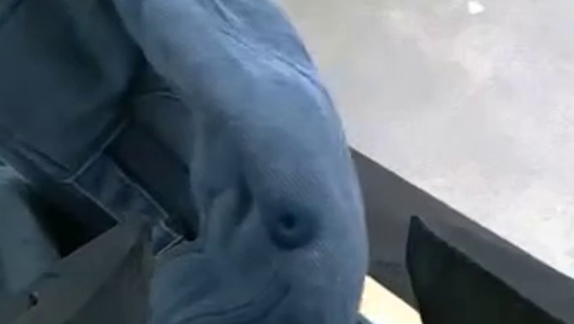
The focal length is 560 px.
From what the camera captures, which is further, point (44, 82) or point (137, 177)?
point (137, 177)

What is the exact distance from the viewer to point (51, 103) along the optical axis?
0.19 meters

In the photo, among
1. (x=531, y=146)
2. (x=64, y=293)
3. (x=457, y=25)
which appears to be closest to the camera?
(x=64, y=293)

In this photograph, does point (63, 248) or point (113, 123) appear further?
point (63, 248)

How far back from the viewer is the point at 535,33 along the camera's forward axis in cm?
144.0

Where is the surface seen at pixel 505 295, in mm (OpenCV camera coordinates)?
(29, 18, 78)

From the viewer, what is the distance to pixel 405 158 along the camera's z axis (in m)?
1.32

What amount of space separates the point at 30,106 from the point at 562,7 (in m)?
1.55

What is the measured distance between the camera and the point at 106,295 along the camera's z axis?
0.243ft

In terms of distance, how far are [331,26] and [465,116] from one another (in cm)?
47.8

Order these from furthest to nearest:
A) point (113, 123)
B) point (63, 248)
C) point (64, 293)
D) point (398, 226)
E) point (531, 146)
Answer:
point (531, 146), point (398, 226), point (63, 248), point (113, 123), point (64, 293)

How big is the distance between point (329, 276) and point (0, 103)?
0.12 meters

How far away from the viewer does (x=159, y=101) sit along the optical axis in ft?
0.65

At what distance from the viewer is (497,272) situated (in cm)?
8.2

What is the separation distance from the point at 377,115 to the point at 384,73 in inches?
5.39

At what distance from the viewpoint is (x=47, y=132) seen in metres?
0.19

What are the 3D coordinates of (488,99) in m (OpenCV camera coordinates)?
(0.471, -0.148, 1.361)

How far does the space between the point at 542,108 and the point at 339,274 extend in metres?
1.32

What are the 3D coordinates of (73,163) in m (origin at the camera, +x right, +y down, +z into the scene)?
(-0.078, 0.001, 0.199)

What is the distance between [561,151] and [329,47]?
0.63 m

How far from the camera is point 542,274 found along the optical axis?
0.08m

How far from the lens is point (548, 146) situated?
4.143 ft

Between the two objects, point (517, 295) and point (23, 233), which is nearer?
point (517, 295)
